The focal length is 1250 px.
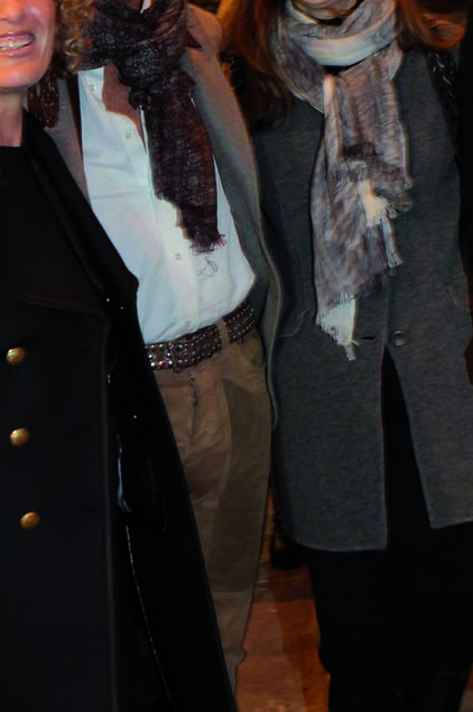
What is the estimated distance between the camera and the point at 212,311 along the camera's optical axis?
2179mm

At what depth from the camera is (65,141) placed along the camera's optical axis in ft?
6.75

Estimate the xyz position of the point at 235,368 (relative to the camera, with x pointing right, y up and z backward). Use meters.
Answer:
(0.00, -0.02, -2.24)

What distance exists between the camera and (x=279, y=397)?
2338 mm

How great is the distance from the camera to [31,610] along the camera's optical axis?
5.94ft

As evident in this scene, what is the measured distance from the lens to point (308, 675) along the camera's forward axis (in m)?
3.39

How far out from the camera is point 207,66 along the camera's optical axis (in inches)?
87.7

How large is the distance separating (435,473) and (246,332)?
425mm

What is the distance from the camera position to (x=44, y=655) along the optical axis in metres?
1.83

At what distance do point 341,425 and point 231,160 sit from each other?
516mm

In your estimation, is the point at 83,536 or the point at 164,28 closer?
the point at 83,536

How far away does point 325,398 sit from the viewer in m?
2.28

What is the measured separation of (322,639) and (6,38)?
4.19 feet

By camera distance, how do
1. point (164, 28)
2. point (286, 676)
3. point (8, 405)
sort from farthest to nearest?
point (286, 676)
point (164, 28)
point (8, 405)

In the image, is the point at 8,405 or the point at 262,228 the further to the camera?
the point at 262,228

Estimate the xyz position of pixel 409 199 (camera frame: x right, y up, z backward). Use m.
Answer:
(0.31, 0.28, -2.20)

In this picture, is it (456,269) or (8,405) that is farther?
(456,269)

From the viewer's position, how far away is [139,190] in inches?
84.8

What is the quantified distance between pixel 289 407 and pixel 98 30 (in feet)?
2.49

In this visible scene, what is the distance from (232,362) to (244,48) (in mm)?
583

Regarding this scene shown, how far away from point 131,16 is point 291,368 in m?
0.69

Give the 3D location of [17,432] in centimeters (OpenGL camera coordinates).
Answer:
(-30, -10, -176)

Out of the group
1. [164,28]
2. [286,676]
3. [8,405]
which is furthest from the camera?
[286,676]
